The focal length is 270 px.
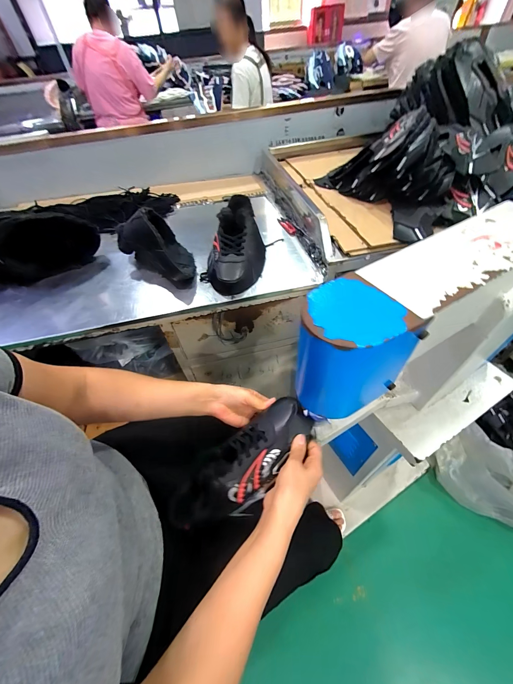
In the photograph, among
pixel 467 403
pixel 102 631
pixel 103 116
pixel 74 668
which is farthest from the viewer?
pixel 103 116

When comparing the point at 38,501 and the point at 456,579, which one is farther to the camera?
the point at 456,579

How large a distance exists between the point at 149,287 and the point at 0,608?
0.535 meters

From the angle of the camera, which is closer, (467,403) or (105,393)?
(105,393)

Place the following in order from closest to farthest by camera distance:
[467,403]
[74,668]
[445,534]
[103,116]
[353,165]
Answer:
[74,668], [467,403], [353,165], [445,534], [103,116]

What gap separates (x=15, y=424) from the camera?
226 mm

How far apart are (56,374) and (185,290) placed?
0.299m

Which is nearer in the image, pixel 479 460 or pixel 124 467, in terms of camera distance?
pixel 124 467

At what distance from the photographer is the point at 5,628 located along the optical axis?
6.40 inches

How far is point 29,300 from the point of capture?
0.640 m

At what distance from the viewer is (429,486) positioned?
946mm

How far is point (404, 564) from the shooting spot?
0.831m

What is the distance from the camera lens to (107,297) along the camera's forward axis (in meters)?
0.599

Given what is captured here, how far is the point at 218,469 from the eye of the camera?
38.2cm

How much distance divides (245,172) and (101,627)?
3.724ft

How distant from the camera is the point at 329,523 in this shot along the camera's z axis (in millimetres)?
538

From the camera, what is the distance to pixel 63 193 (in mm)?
1005

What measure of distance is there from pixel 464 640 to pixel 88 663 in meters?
1.052

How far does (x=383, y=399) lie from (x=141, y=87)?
2.319 metres

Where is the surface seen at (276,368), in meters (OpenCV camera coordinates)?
(0.058, 0.077, 0.793)

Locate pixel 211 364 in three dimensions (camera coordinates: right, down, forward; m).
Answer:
(-0.121, 0.060, 0.725)

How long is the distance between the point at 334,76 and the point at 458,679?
318.1cm

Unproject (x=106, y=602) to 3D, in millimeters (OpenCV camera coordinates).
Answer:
(-114, 197, 204)
